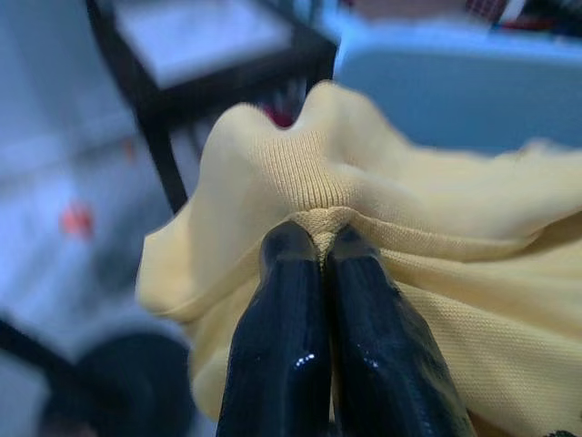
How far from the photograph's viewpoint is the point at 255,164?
0.350 feet

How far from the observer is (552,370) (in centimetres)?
9.1

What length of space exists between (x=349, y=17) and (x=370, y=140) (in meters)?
1.05

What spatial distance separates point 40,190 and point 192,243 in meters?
1.04

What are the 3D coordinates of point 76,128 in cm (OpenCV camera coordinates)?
(-57.2, -23.3, 97.3)

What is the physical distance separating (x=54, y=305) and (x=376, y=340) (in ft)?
3.17

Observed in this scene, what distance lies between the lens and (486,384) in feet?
0.30

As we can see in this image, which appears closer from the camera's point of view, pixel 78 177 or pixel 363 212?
pixel 363 212

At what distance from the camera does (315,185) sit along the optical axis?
93 mm

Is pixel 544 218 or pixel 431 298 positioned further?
pixel 544 218

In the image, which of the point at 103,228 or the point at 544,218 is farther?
the point at 103,228

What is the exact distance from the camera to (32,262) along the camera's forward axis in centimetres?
87.0

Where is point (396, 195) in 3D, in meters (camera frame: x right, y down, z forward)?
(0.031, -0.006, 0.108)

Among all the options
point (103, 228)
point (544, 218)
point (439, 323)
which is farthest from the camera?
point (103, 228)

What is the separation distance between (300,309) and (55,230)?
1.04 meters

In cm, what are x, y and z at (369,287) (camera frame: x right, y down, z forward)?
(1.4, 1.3, 6.7)

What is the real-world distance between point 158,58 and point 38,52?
427 mm

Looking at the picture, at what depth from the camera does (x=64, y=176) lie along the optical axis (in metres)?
1.01

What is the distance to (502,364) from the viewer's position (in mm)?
92

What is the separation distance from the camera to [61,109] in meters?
0.92

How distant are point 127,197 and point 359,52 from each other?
0.85 m

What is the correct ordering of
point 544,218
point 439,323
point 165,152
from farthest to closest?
point 165,152, point 544,218, point 439,323

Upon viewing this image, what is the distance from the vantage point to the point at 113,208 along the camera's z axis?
3.142 feet
